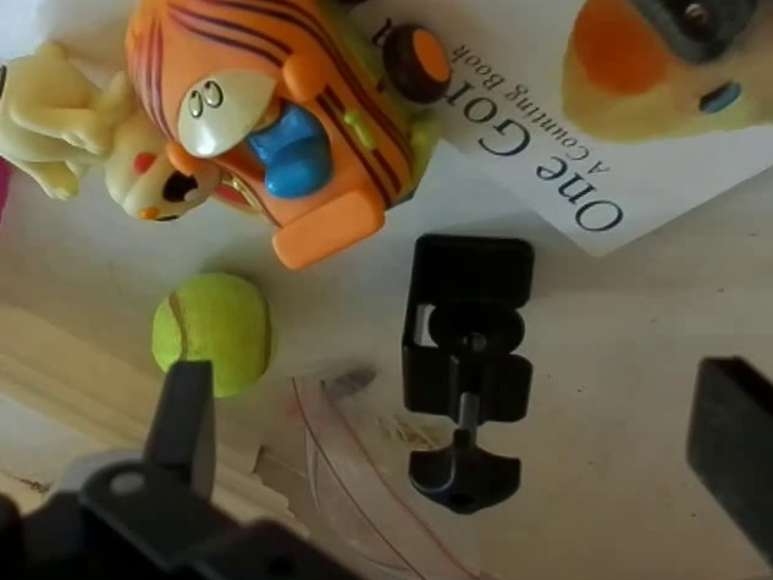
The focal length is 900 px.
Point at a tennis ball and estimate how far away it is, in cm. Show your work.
Position in the image: (217, 333)
Opposite edges: (160, 304), (270, 356)
Apparent size = √((270 - 160)² + (356 - 304)²) = 122 px
Real size ≈ 5.9 cm
Depth = focal length × real size / apparent size = 900 × 5.9 / 122 = 43.5 cm
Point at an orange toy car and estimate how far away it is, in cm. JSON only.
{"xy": [259, 60], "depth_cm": 28.2}
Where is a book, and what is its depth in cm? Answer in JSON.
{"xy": [723, 45], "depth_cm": 30.3}
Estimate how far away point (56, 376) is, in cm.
49.6
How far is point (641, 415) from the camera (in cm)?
49.2
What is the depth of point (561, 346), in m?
0.458
